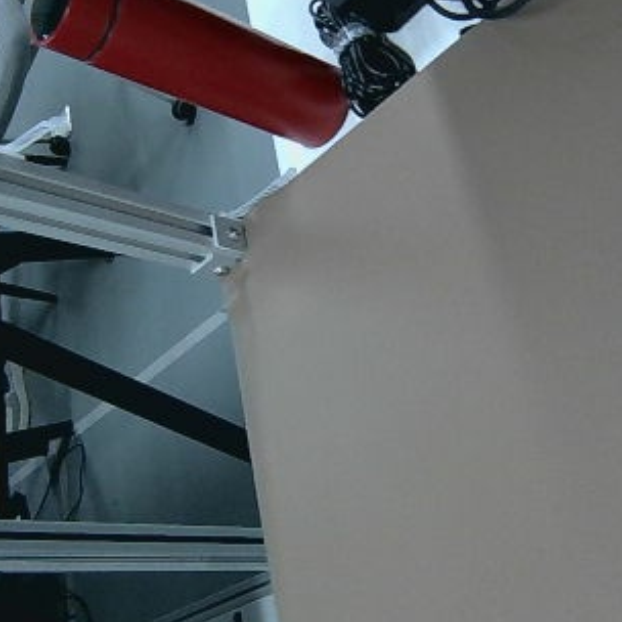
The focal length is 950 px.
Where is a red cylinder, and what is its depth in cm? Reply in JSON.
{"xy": [97, 13], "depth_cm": 59.5}
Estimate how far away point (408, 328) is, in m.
0.572
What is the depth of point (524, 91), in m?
0.527
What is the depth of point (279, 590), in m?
0.632
